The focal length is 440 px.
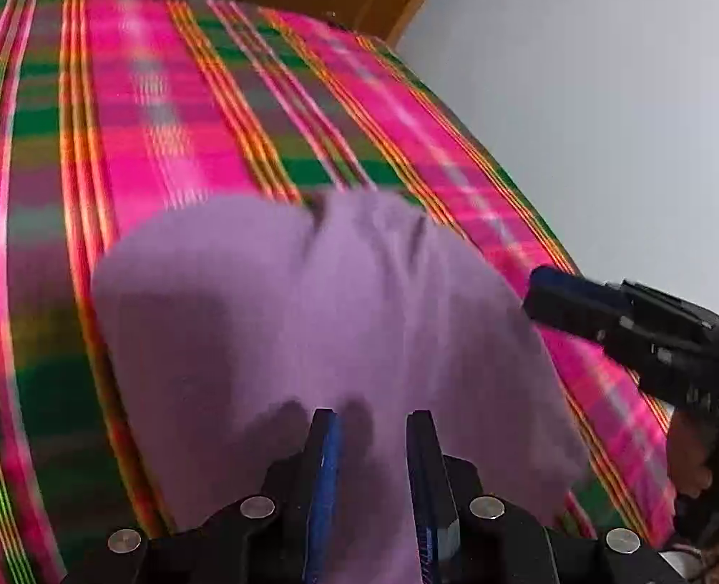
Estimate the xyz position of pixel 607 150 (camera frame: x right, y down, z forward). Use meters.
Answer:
(0.577, -0.338, 0.880)

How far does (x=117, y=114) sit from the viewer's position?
26.0cm

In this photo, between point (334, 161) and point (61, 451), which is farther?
point (334, 161)

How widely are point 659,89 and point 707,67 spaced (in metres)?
0.14

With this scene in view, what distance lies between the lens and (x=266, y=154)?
30.4 cm

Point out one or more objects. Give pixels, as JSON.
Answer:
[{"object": "purple cloth", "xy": [310, 359]}]

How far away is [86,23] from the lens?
31.6cm

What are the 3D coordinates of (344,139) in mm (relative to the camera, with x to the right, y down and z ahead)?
(-14, -131, 365)

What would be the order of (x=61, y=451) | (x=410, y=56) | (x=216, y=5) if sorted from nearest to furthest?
(x=61, y=451) → (x=216, y=5) → (x=410, y=56)

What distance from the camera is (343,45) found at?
53.2 centimetres

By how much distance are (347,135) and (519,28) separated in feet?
3.00

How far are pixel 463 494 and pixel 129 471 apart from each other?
0.13m

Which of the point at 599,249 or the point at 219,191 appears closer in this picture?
the point at 219,191

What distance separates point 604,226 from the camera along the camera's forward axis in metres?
0.93

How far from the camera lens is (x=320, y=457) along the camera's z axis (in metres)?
0.10

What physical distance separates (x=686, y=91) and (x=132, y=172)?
1033 mm

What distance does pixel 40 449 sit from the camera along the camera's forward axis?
0.13 metres

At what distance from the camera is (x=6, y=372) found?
0.461 ft
